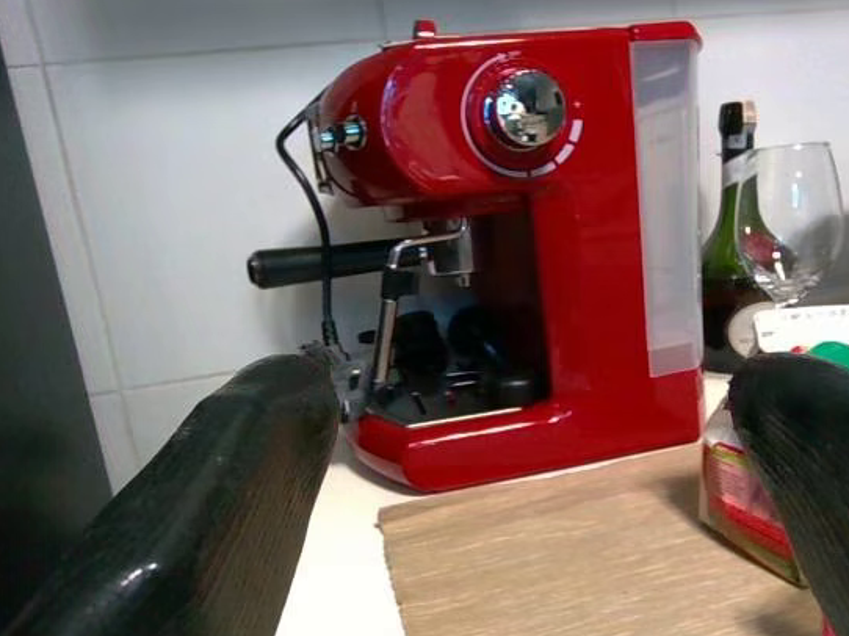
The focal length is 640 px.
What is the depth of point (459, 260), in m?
0.469
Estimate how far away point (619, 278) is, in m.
0.408
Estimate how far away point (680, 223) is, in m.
0.425
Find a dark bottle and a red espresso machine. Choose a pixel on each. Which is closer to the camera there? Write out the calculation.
Dark bottle: pixel (735, 176), depth ≈ 57.3 cm
Red espresso machine: pixel (516, 237), depth ≈ 43.0 cm
Compare the depths: 43.0 < 57.3
Answer: red espresso machine
